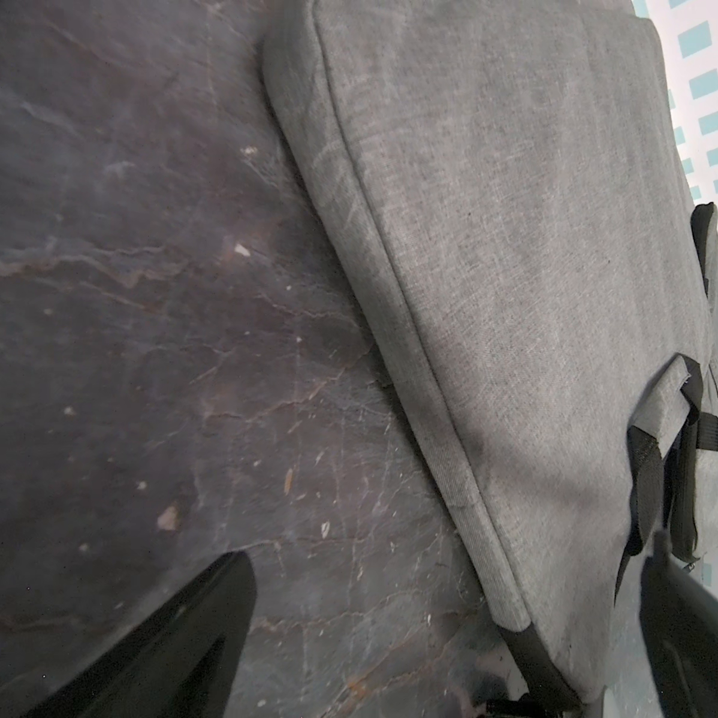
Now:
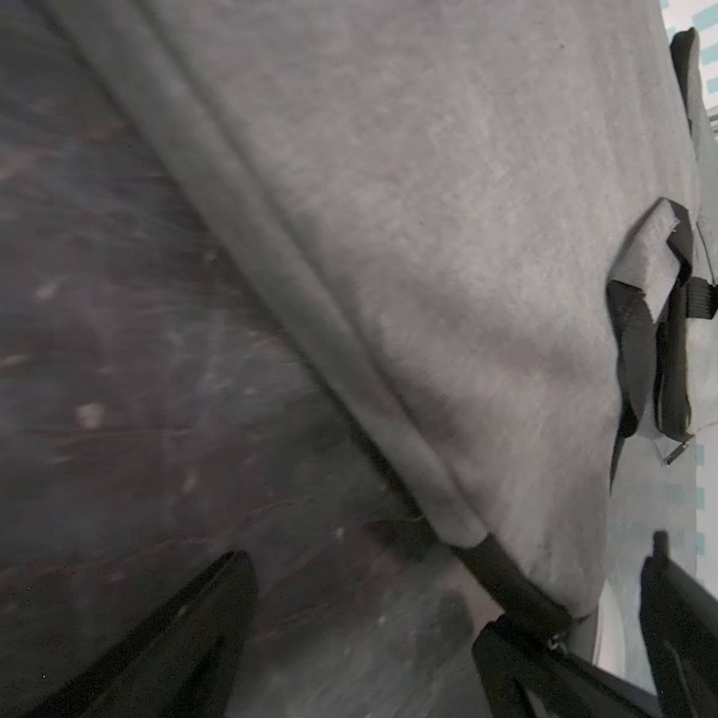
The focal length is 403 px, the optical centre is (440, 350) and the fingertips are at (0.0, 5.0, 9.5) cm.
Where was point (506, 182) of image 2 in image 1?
[566, 368]
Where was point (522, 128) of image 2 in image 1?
[579, 328]
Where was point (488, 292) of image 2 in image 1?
[550, 449]
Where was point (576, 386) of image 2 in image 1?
[598, 513]
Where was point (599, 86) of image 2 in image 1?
[633, 279]
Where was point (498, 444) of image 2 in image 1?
[543, 556]
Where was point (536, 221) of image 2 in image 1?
[582, 391]
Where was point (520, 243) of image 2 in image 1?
[571, 409]
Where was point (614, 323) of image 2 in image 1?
[631, 461]
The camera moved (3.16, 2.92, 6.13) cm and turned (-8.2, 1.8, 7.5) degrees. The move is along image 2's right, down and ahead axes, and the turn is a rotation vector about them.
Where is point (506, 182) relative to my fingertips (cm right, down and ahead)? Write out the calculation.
Match in image 1: (566, 368)
Lens distortion: small, but non-square pixels can throw off triangulation
Depth by eye ~ 12.2 cm
Right of the camera ~ 2.0 cm
Down from the camera ~ -4.8 cm
Offset = (right, down, depth) - fingertips = (2.0, -4.8, 12.2) - (0.0, 5.0, 9.5) = (2.0, -9.8, 2.7) cm
Between the fingers? no
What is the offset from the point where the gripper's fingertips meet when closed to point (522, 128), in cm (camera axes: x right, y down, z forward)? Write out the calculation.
Match in image 1: (579, 328)
Lens distortion: small, but non-square pixels can throw off triangulation
Depth by eye ~ 13.0 cm
Right of the camera ~ 2.7 cm
Down from the camera ~ -6.7 cm
Offset = (right, down, depth) - fingertips = (2.7, -6.7, 13.0) - (0.0, 5.0, 9.5) = (2.7, -11.7, 3.5) cm
Between the fingers? no
